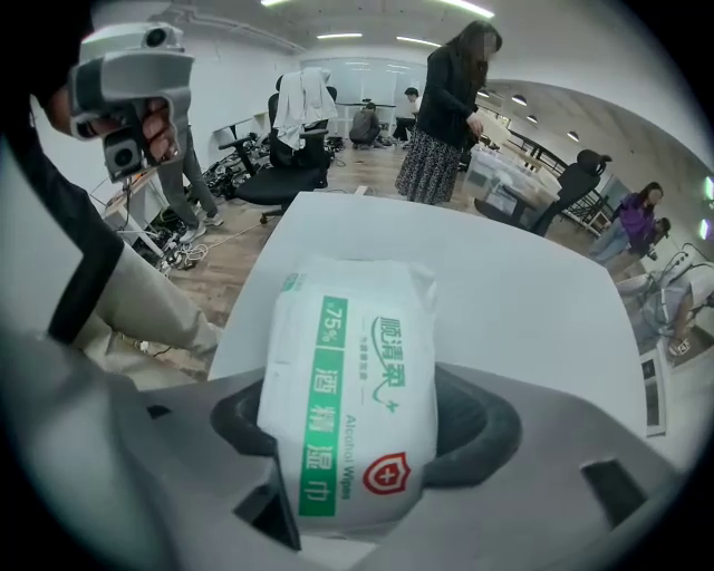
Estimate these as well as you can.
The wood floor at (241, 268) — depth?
42.8 inches
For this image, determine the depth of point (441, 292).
7.3 inches
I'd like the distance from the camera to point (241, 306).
6.4 inches
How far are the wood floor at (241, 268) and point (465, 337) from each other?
53.1 inches
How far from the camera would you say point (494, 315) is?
6.8 inches
